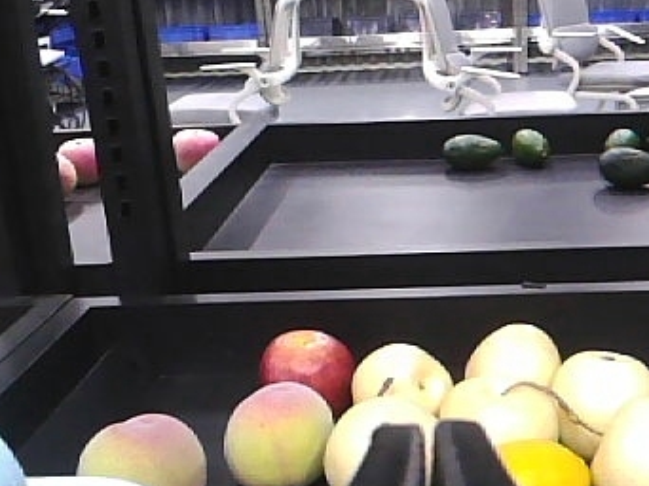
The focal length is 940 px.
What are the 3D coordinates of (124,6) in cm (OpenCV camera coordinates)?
(-16.6, -19.8, 81.4)

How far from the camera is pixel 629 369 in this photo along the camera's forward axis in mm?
641

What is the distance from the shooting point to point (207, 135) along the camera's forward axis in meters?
1.571

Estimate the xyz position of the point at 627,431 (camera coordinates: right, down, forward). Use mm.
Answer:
(187, 118, 566)

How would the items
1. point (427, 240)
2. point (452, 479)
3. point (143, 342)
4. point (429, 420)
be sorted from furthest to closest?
point (427, 240) → point (143, 342) → point (429, 420) → point (452, 479)

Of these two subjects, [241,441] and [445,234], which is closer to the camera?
[241,441]

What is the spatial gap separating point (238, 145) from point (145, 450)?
89.5 centimetres

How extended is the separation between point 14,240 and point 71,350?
0.483 ft

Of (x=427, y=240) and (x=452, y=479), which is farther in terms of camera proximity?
(x=427, y=240)

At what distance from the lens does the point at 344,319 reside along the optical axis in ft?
2.690

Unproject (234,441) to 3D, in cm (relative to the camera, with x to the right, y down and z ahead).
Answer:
(-6.1, 13.5, 64.8)

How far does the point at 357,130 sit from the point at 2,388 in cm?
97.3

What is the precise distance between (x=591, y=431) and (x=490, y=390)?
0.241 ft

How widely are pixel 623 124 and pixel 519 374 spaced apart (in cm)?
96.0

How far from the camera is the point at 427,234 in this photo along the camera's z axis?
116.9cm

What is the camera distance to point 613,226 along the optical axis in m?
1.153

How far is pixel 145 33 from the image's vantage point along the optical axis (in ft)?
2.793

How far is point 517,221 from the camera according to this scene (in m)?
1.205

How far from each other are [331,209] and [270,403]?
0.677 m

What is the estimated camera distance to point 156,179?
2.842 feet

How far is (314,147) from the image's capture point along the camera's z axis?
159.9 centimetres

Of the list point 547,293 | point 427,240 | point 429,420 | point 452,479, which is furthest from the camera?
point 427,240
